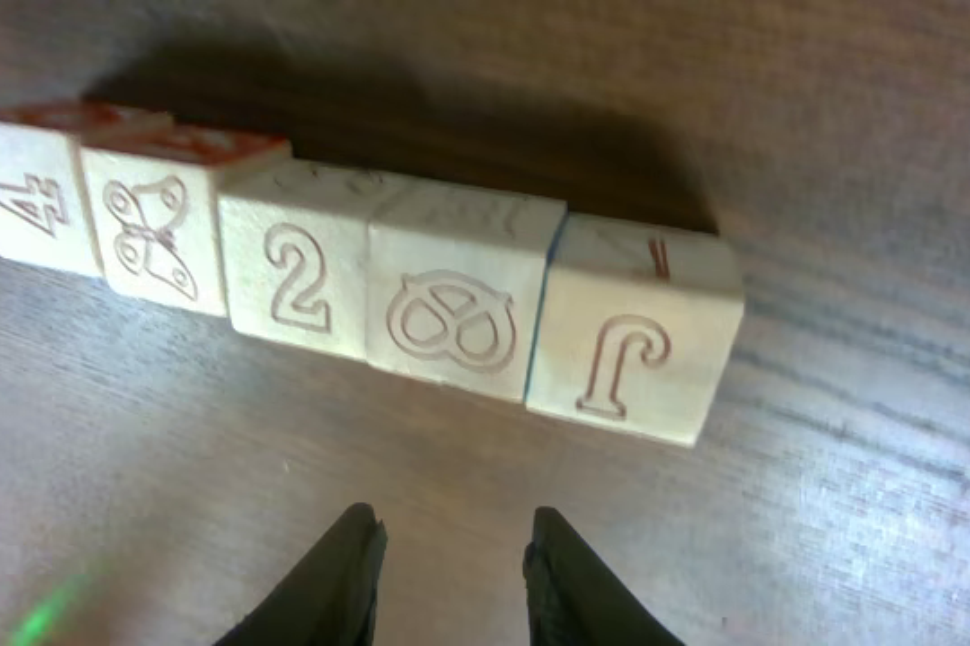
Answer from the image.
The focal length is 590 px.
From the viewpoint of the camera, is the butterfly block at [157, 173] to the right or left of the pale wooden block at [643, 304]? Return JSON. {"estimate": "left"}
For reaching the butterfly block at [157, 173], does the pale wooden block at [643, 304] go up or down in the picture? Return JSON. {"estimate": "up"}
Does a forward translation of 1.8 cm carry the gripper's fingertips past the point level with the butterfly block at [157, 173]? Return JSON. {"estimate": false}
